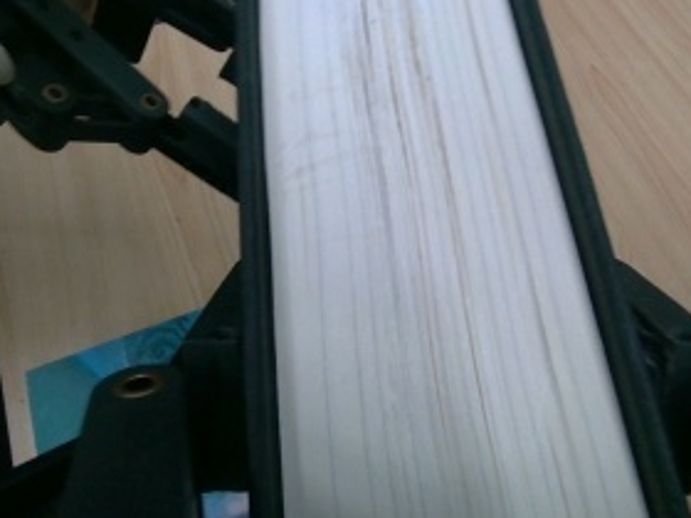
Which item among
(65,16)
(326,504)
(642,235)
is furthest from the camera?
(642,235)

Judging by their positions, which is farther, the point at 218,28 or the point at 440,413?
the point at 218,28

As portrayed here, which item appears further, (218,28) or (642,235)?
(642,235)

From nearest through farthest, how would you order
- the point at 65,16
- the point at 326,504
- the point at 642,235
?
the point at 326,504
the point at 65,16
the point at 642,235

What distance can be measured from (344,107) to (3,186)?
1.164 ft

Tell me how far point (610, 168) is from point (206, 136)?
10.84 inches

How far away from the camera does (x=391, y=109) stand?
0.258 ft

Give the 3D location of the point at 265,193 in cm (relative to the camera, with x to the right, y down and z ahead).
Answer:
(-1.1, -0.9, 7.6)

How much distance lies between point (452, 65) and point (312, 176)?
0.029m

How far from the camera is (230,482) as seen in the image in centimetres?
7.5

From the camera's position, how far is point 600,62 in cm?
36.2

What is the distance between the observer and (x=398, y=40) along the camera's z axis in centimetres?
8.3

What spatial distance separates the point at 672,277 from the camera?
11.83 inches

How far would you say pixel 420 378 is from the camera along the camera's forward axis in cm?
6.5

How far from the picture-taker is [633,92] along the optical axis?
35.1cm

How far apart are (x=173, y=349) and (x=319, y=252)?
21.5 centimetres

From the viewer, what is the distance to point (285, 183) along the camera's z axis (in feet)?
0.249

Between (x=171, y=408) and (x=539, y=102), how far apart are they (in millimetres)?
66

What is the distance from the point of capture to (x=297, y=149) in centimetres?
7.7

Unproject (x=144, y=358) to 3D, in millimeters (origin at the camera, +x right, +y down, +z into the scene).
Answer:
(-97, 48, 267)

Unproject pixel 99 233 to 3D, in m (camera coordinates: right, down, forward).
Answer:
(-0.150, -0.016, 0.339)

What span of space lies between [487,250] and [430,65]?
3.1 cm

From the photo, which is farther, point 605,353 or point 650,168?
point 650,168
